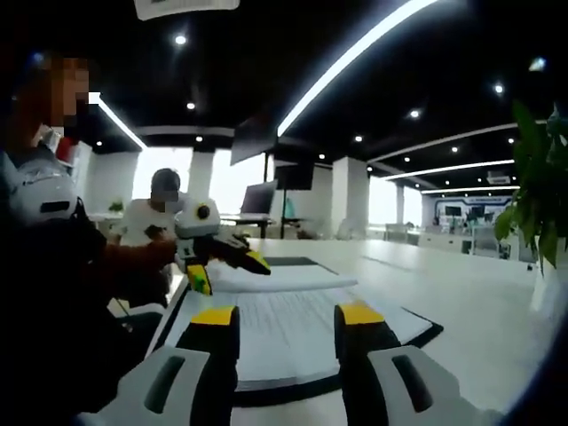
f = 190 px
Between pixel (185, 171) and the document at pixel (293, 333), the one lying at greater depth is pixel (185, 171).
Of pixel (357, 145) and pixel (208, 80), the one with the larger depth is pixel (357, 145).
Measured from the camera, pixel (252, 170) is 4.83 m away.
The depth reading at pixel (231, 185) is 4.68 m.
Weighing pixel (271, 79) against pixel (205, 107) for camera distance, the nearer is pixel (271, 79).
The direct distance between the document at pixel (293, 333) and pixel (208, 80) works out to 3.34 m.
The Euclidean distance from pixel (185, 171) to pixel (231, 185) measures 1.34 m.
